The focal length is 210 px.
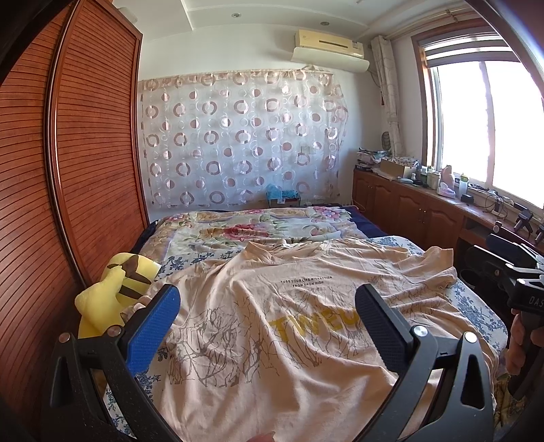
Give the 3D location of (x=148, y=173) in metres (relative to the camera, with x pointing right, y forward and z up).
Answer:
(-1.249, 1.920, 0.581)

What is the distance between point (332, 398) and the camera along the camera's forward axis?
0.168 m

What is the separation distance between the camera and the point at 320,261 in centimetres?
44.1

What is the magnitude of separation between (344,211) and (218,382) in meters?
1.539

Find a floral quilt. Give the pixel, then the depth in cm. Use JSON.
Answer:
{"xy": [258, 228], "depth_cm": 128.2}

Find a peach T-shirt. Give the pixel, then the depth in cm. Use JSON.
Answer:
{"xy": [289, 326], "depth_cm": 28.2}

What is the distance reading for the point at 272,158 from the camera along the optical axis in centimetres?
207.3

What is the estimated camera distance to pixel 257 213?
4.973ft

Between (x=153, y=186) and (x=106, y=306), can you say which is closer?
(x=106, y=306)

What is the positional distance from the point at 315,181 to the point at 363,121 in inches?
37.80

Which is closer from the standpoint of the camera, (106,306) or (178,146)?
(106,306)

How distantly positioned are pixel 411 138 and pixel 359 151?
637 millimetres

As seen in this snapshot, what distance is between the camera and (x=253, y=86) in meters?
1.745

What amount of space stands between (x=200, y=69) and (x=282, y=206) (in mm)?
1677

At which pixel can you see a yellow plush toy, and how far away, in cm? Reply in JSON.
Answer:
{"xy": [115, 292], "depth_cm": 41.3}

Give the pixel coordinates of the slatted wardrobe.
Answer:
[84, 163]

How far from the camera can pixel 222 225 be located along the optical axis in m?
1.325

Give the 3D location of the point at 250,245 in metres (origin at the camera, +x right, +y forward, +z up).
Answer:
(-0.037, 0.477, -0.039)

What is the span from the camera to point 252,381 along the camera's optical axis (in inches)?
7.82

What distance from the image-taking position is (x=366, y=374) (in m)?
0.186
